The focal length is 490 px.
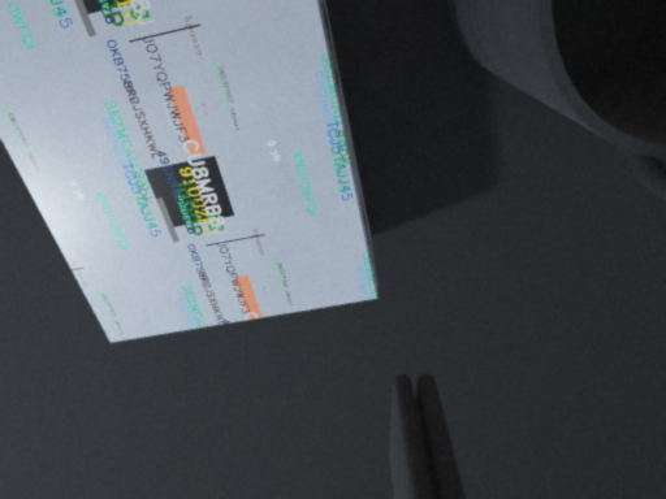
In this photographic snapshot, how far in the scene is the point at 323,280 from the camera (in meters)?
0.192

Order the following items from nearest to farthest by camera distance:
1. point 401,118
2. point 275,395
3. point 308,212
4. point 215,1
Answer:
point 215,1 < point 308,212 < point 401,118 < point 275,395

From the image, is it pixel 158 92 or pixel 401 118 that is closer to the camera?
pixel 158 92

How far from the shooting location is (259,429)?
1.021 feet

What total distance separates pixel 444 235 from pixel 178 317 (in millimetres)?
131

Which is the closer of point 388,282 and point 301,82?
point 301,82

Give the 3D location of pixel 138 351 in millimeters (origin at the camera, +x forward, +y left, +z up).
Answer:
(282, 112, -59)

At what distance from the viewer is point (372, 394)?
29.6cm

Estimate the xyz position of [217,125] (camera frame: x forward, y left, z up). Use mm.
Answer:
(164, 38, 42)

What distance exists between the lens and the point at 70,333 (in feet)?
0.905

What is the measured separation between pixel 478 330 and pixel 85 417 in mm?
247

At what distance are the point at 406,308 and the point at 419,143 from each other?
3.59 inches

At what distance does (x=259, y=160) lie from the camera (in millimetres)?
169

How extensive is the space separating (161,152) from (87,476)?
27.4 centimetres

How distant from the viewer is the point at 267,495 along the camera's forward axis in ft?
1.125

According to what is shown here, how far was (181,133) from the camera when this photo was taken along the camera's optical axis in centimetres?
16.5

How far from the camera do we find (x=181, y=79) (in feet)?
0.514

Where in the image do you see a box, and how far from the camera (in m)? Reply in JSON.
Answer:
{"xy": [187, 156], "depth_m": 0.169}
